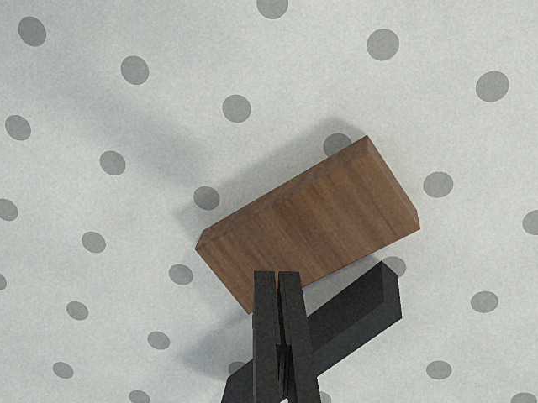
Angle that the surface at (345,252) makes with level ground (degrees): 0
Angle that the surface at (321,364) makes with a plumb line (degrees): 90
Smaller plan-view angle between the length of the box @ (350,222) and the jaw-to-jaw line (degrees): 38
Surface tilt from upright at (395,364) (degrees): 90
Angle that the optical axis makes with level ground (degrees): 62
